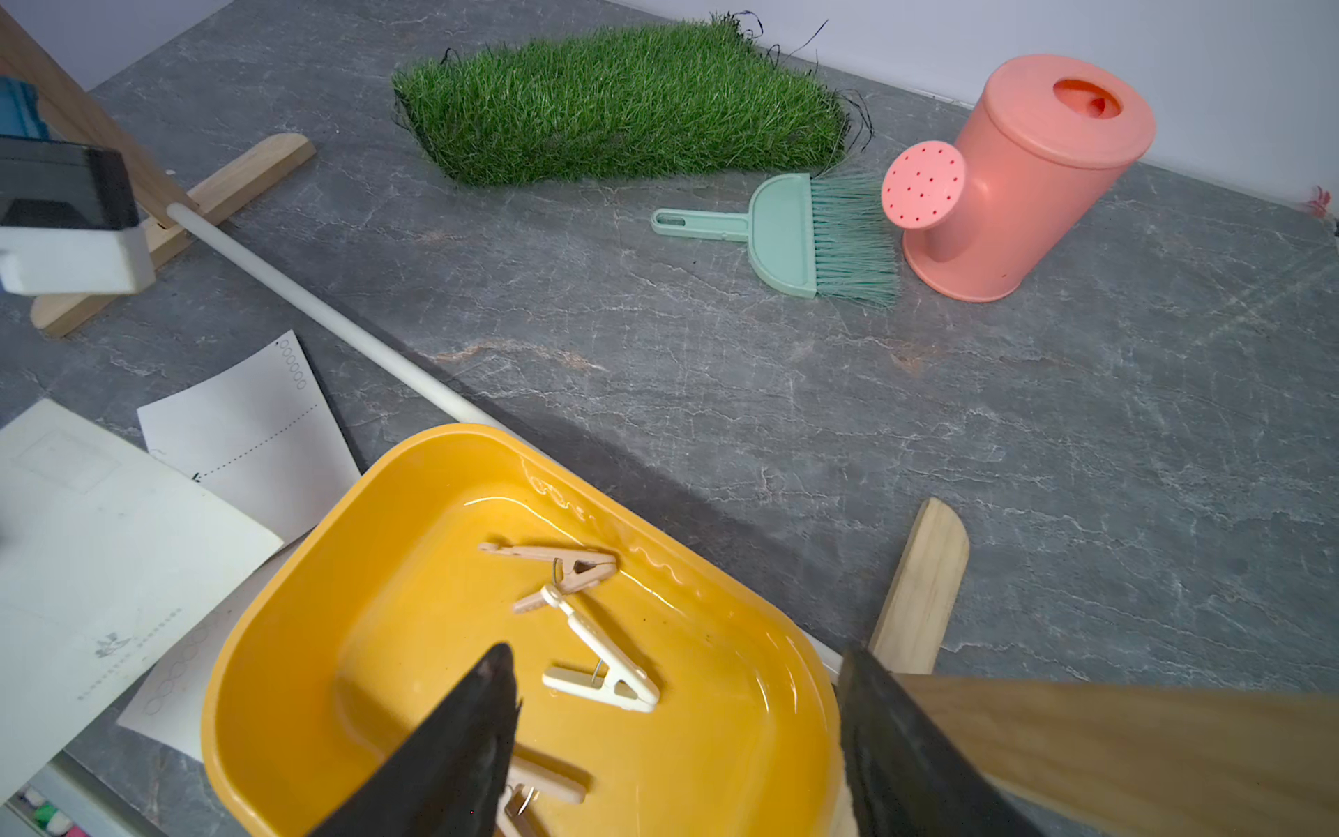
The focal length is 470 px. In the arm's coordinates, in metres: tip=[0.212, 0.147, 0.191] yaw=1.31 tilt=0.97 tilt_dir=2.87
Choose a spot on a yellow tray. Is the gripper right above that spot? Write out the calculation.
Yellow tray: pixel (304, 652)
Spot straight below the gripper: (671, 680)
Offset right in the image ≈ -0.177 m
Offset up in the image ≈ 0.010 m
Image right, in the arm's axes = (cos(yaw), sin(yaw)) = (cos(1.31), sin(1.31)) = (0.258, 0.966)
Image up, in the arm's axes = (-sin(yaw), cos(yaw)) = (-0.966, 0.258)
Move = offset right * image right + offset up * image up = -0.177 * (0.258, 0.966) + 0.010 * (-0.966, 0.258) = (-0.055, -0.168) m
New position = tip + move = (0.212, 0.147) + (-0.055, -0.168) = (0.157, -0.021) m
Distance to move = sqrt((-0.055)^2 + (-0.168)^2) = 0.177 m
Lined up (within 0.02 m)? 0.177 >= 0.02, so no
